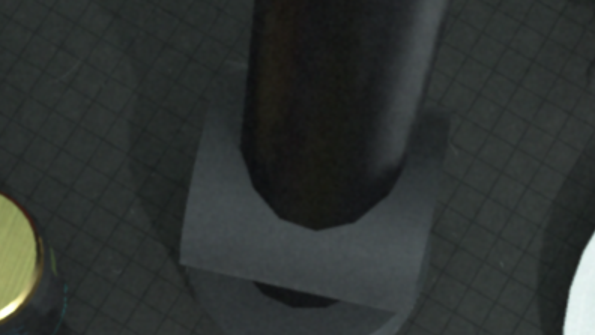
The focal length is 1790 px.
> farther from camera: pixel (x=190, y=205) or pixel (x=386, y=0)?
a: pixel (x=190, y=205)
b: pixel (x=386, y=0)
a
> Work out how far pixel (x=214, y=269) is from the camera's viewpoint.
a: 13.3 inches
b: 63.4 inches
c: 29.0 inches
c
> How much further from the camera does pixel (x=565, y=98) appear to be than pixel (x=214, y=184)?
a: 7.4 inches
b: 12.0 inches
a
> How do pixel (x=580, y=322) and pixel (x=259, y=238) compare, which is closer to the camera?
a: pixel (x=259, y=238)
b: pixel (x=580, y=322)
a
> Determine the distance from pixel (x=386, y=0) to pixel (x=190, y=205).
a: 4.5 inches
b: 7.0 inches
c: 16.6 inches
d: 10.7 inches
b
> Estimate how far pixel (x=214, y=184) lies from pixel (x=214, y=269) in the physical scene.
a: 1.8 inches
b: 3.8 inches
a
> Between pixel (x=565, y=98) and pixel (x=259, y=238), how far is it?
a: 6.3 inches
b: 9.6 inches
b
